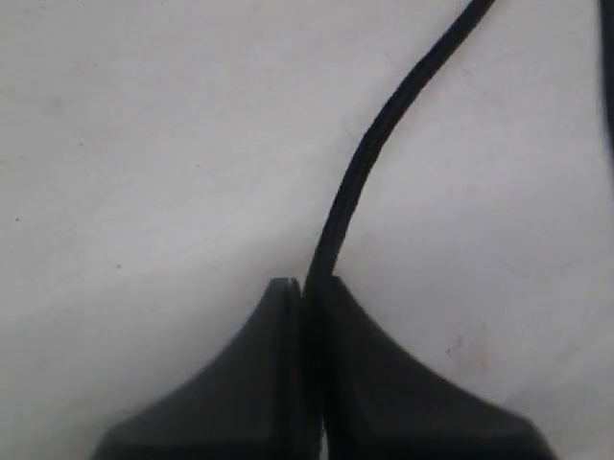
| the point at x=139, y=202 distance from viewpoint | 18.2 cm |
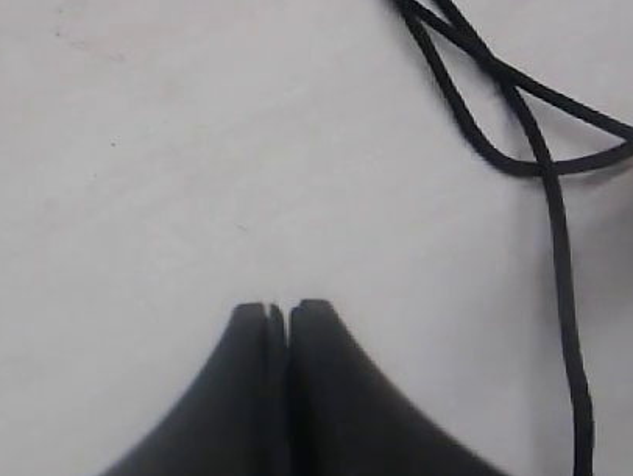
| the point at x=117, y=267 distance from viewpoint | 33.6 cm |
